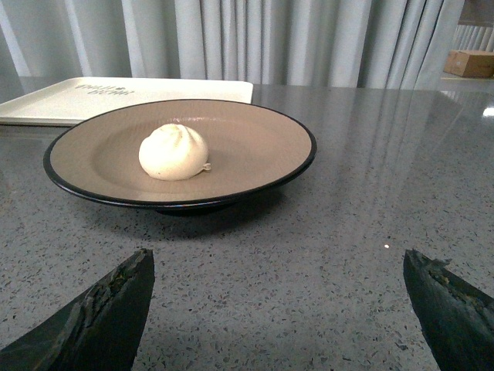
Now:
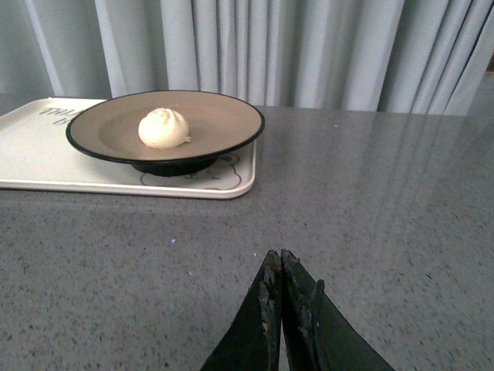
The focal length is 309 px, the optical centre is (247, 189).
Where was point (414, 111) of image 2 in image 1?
[389, 86]
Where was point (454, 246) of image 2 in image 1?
[396, 158]
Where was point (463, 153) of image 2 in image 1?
[422, 112]
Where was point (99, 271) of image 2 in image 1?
hidden
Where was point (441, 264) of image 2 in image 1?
[383, 165]
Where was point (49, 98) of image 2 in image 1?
[80, 77]
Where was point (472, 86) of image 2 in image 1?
[436, 63]
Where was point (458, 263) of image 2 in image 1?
[396, 165]
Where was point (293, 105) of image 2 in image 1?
[286, 83]
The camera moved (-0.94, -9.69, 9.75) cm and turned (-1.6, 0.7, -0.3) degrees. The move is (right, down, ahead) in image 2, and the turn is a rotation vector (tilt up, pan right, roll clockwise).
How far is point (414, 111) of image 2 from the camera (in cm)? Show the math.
In image 1: (389, 86)
Lens distortion: small
Corrected for the turn = (389, 86) rotated by (1.6, -0.7, 0.3) degrees = (386, 78)
Parallax in y = 78 - 111 = -33 px
Pixels from centre = 78 - 189 = -111 px
Depth = (focal length * move down - pixels from centre * move ahead) / parallax = (309 * (-9.69) - (-111) * 9.75) / (-33) = (-2994.21 - (-1082.25)) / (-33) = -1911.96 / (-33) = 57.9 cm
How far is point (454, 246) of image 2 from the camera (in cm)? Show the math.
In image 1: (396, 158)
Lens distortion: small
Corrected for the turn = (396, 158) rotated by (1.6, -0.7, 0.3) degrees = (392, 150)
Parallax in y = 150 - 246 = -96 px
Pixels from centre = 150 - 189 = -39 px
Depth = (focal length * move down - pixels from centre * move ahead) / parallax = (309 * (-9.69) - (-39) * 9.75) / (-96) = (-2994.21 - (-380.25)) / (-96) = -2613.96 / (-96) = 27.2 cm
